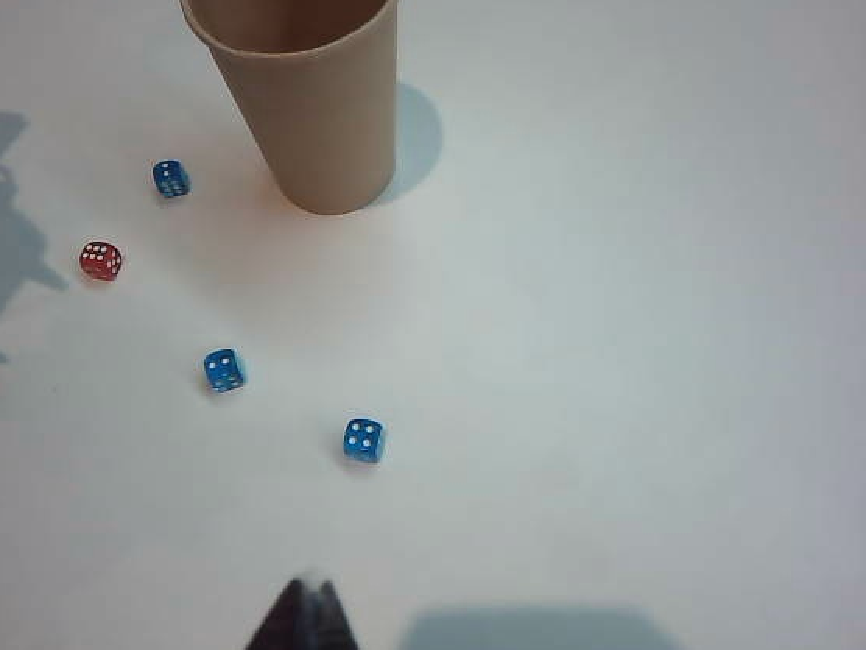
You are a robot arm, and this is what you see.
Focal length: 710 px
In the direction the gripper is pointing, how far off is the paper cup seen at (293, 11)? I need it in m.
0.231m
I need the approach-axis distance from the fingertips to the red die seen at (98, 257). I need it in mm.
191mm
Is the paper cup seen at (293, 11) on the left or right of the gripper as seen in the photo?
left
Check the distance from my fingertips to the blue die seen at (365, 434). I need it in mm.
141mm
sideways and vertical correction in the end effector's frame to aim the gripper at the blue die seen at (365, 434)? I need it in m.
right: 0.003m and down: 0.079m
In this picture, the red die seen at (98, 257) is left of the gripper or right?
left
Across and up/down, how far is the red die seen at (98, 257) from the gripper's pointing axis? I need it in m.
left: 0.107m and down: 0.052m
